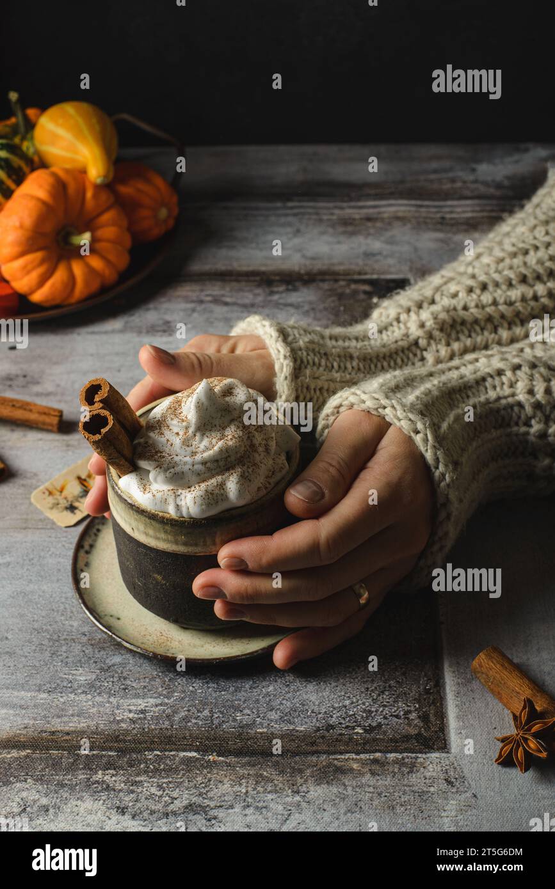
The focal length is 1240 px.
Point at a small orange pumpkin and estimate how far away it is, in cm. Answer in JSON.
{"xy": [144, 200], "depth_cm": 95.4}
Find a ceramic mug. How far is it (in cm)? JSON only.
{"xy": [183, 547], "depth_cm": 61.0}
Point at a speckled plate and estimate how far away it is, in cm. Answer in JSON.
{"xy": [146, 624], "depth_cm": 66.2}
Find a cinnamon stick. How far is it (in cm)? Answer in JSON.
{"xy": [109, 440], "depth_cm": 58.5}
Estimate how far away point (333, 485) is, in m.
0.637
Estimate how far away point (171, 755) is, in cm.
62.2
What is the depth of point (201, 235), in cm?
100.0
